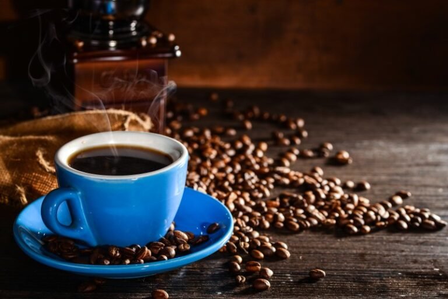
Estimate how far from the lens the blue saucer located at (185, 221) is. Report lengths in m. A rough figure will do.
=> 0.64
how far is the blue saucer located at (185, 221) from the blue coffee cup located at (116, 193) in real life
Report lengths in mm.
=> 81
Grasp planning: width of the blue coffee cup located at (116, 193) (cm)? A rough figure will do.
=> 10
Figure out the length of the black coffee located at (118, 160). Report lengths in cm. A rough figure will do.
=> 7
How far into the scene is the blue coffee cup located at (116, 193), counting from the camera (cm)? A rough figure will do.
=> 57
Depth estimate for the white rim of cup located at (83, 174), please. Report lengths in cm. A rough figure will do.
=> 57
